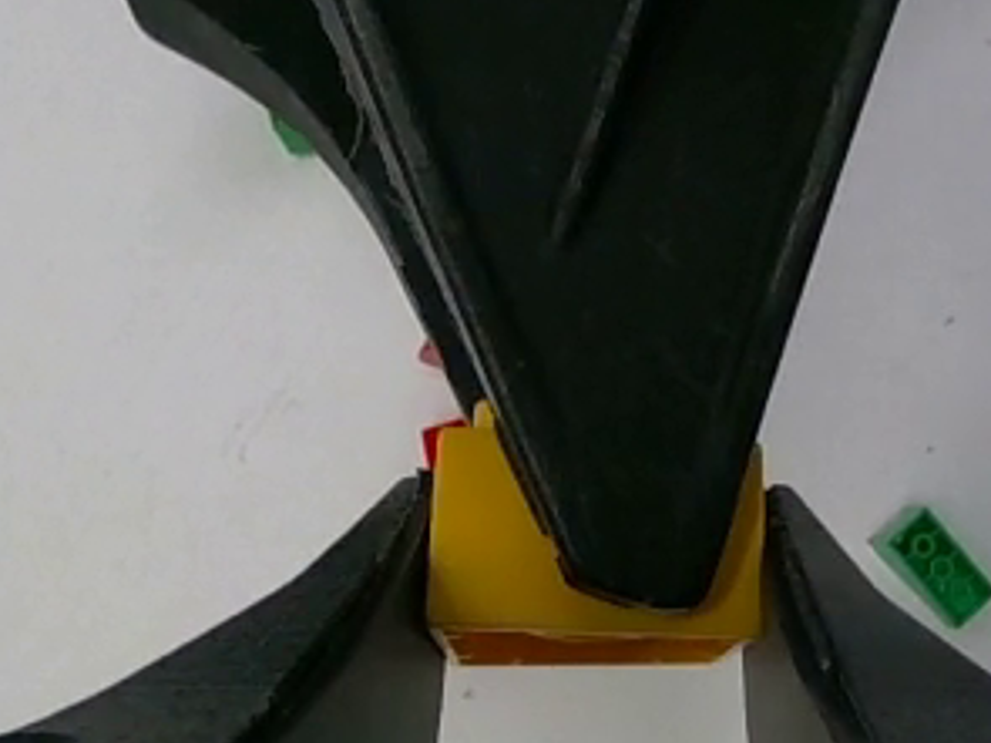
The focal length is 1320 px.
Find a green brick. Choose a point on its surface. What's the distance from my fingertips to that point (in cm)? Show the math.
Where the fingertips would meet: at (601, 511), depth ~ 14.9 cm
Green brick: at (915, 539), depth ~ 36.7 cm
Ahead = object depth - fingertip depth = 36.7 - 14.9 = 21.8 cm
Right of the fingertips ~ 7.9 cm
Down from the fingertips ~ 3.4 cm
Distance = sqrt(ahead**2 + right**2 + down**2) = sqrt(21.8**2 + 7.9**2 + 3.4**2) = 23.4 cm
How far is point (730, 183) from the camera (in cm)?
12.8
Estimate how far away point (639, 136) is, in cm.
12.8
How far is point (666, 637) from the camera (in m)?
0.124
